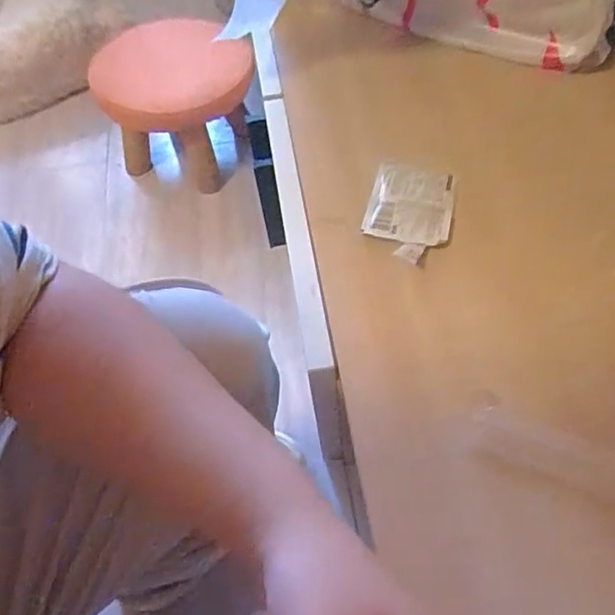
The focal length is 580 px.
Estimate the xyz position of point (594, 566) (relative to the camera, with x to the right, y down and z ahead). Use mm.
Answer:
(156, 140, 301)

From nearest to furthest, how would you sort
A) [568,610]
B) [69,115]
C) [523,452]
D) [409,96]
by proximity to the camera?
[568,610]
[523,452]
[409,96]
[69,115]

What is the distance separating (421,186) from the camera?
456 millimetres

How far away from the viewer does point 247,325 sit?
433mm

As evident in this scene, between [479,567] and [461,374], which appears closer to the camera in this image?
[479,567]

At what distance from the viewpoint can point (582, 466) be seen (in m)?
0.327

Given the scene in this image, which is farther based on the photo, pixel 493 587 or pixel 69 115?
pixel 69 115

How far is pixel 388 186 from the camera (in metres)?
0.462

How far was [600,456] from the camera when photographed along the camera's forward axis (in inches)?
12.99

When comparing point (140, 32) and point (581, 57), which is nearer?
point (581, 57)

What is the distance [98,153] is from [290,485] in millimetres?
1107

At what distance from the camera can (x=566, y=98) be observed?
0.526 m

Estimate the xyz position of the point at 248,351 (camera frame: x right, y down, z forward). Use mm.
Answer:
(-44, 34, 442)

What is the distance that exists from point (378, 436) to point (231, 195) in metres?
0.848

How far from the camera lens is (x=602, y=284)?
39.6 centimetres

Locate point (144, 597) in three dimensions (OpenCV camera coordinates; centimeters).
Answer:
(-18.0, 32.1, 63.8)

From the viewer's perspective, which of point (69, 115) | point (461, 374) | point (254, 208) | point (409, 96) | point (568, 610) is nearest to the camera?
point (568, 610)

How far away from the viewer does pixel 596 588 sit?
0.296 m

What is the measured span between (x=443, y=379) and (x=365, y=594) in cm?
18.2

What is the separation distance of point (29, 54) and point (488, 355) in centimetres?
134.4

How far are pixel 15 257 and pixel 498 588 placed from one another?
12.35 inches

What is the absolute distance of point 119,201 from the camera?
1154mm

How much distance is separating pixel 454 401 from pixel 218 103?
80.5 centimetres
